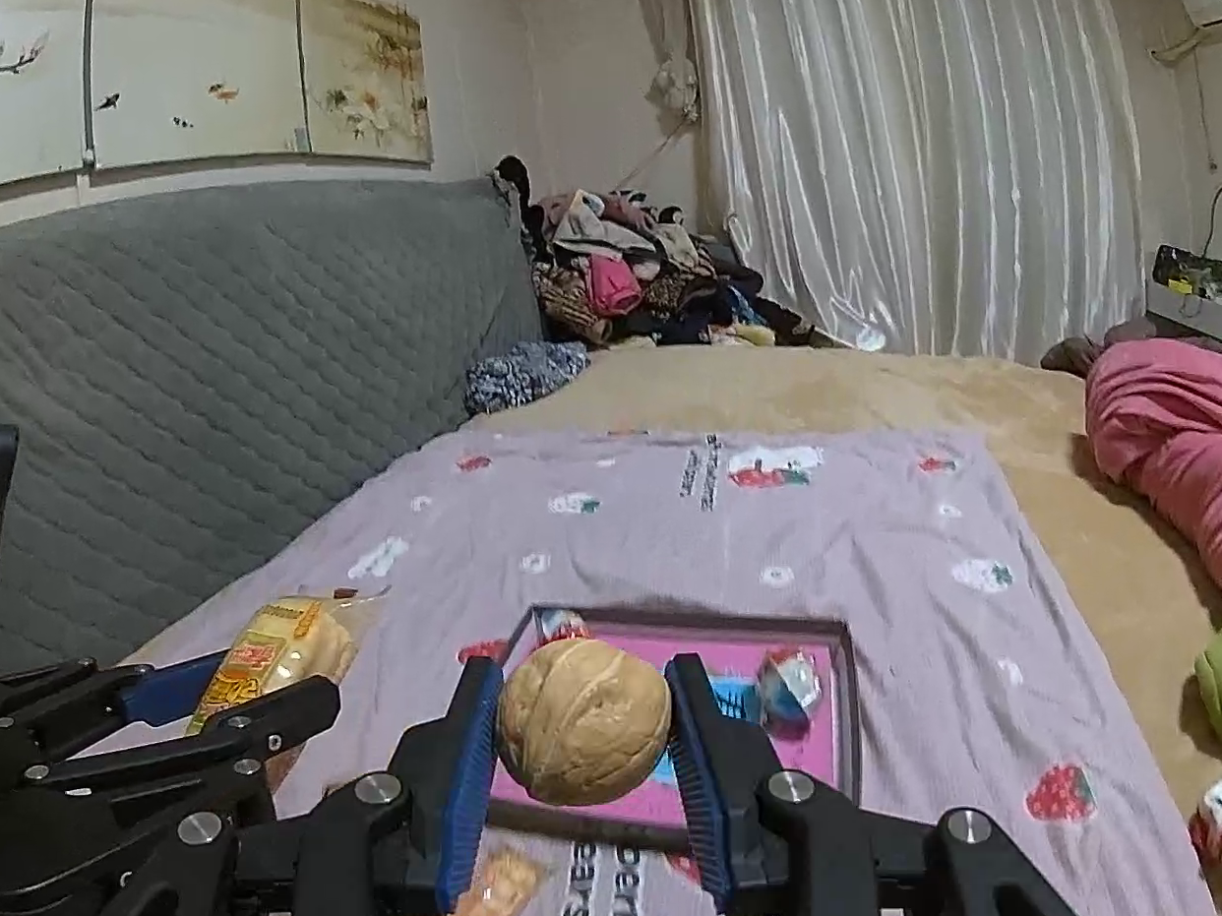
(1) On a mirror-reversed display of this view, which side of the packet at [278, 649] would the orange wrapped sweet show up on, left or right?
Solution: left
(2) If a waterline drawn on the image rose steadily from its bottom edge, which of the orange wrapped sweet or the packet at [278, 649] would it reach first?
Solution: the orange wrapped sweet
(3) If something were placed exactly halfway between the walnut and the packet at [278, 649], would it appear to the left of the walnut?
Solution: yes
(4) A scan reads the image's pixels row by row starting from the bottom. Which does it reach first, the orange wrapped sweet or the packet at [278, 649]?
Solution: the orange wrapped sweet
(5) Judging sizes from this photo as if everything were the same distance away, would you overestimate or underestimate the size of the walnut relative to the orange wrapped sweet?
Solution: overestimate
(6) If the camera turned away from the grey headboard at [148, 381] by mistake, from which edge of the view would the grey headboard at [148, 381] leave, right or left?
Solution: left
